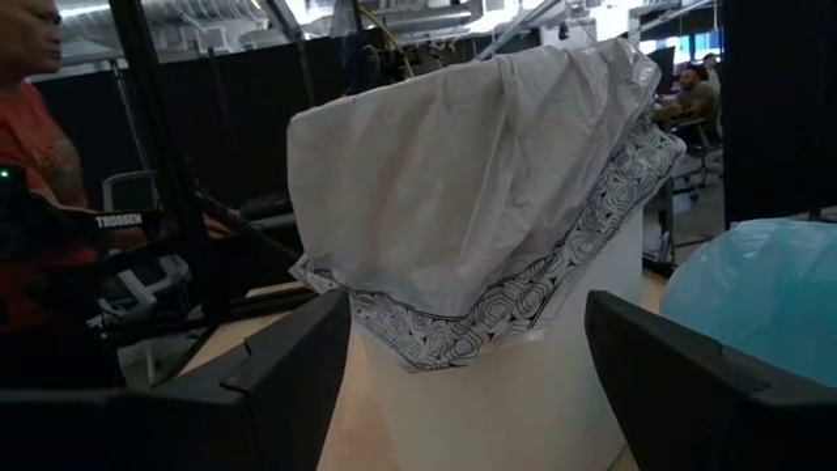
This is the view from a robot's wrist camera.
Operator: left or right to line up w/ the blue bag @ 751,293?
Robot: right
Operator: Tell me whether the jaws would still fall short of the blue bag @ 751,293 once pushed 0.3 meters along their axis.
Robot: nope
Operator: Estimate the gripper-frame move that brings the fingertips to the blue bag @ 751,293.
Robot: right 0.197 meters, down 0.071 meters and forward 0.141 meters
